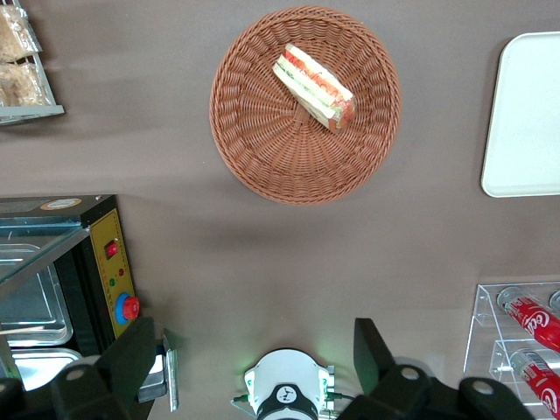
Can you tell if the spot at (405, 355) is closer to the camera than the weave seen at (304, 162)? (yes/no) No.
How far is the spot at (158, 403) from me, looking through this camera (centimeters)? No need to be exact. 80 cm.
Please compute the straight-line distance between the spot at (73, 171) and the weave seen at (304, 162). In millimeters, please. 419 mm.
